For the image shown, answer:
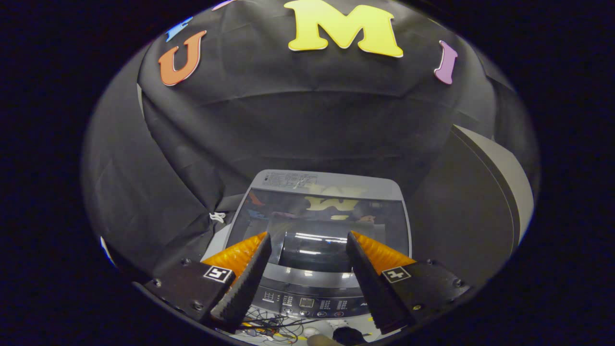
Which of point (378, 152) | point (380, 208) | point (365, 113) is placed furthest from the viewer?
point (378, 152)

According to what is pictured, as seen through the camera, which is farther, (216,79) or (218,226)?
(218,226)

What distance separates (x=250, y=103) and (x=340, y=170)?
1.683ft

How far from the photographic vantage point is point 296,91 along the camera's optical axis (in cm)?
43.7

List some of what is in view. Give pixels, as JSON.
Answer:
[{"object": "washer", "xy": [316, 240]}]

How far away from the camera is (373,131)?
1.798 ft

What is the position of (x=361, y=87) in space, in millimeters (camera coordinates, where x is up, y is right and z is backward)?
(329, 162, -409)

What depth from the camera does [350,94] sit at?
43.6cm

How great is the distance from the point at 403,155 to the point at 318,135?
415mm

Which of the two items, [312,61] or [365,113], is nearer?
[312,61]

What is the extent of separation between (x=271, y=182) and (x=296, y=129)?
12.11 inches

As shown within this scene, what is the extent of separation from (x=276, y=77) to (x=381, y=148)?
20.39 inches

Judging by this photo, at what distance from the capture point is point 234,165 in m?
0.724

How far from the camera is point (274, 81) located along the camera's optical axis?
40.7 cm

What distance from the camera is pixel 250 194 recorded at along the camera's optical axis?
0.331m

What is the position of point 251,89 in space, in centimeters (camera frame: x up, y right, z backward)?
(33.9, -21.0, -42.4)

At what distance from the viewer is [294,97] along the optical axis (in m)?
0.454

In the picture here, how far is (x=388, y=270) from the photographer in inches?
2.78
